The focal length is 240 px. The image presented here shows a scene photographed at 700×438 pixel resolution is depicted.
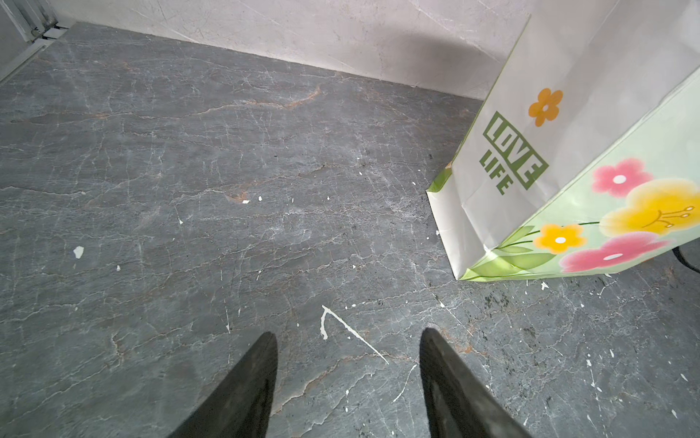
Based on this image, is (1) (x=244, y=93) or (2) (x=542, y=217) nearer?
(2) (x=542, y=217)

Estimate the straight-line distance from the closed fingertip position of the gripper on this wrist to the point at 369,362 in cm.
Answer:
12.7

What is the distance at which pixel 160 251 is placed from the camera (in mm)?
210

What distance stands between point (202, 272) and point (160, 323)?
42mm

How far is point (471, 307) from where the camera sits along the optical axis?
0.810ft

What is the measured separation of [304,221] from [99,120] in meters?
0.25

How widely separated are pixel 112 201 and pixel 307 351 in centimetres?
21.6

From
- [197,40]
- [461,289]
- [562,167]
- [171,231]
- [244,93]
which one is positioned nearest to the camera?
[562,167]

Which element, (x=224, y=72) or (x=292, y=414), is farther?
(x=224, y=72)

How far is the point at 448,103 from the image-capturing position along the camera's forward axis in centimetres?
45.3

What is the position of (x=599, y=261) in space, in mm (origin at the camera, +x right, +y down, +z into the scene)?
(222, 45, 217)

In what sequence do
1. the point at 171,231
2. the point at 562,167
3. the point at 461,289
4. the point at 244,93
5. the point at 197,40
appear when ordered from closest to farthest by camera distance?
1. the point at 562,167
2. the point at 171,231
3. the point at 461,289
4. the point at 244,93
5. the point at 197,40

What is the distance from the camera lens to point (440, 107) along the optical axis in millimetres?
437

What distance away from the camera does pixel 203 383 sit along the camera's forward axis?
17.1cm

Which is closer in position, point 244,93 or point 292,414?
point 292,414

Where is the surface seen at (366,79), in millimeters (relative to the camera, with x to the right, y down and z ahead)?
(29, -210, 430)

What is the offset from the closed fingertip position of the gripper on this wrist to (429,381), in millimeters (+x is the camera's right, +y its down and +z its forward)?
(29, 7, -8)

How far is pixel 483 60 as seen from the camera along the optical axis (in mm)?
465

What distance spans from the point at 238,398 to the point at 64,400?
0.18 metres

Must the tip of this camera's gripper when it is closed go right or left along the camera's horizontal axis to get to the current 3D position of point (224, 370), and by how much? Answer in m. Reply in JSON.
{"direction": "left", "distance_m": 0.090}

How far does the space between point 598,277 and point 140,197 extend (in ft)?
1.71

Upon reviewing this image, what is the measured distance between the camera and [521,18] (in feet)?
1.37

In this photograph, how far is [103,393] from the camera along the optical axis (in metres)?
0.16

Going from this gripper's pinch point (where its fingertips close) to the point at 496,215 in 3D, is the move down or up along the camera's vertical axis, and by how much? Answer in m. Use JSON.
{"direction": "up", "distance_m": 0.044}

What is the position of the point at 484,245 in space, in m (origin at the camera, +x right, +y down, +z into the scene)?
(0.120, 0.031, 0.219)

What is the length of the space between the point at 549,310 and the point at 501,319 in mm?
66

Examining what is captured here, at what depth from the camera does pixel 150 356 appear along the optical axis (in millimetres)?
172
